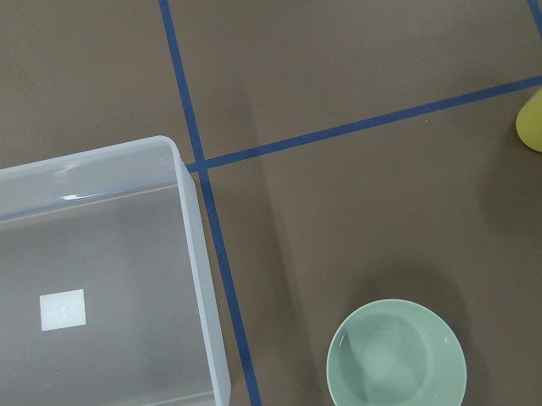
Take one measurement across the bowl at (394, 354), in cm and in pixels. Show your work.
Actual size ≈ 11.4 cm
Edges: (329, 352), (462, 352)
Size in the image = 462 − 329 = 133 px
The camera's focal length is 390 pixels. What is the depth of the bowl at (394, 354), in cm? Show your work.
Depth = focal length × actual size ÷ size in the image = 390 × 11.4 ÷ 133 = 33.4 cm
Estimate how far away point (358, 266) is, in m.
0.390
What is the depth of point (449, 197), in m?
0.400
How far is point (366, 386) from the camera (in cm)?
36.7
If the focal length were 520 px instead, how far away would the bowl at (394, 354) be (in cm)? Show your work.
Depth = focal length × actual size ÷ size in the image = 520 × 11.4 ÷ 133 = 44.6 cm
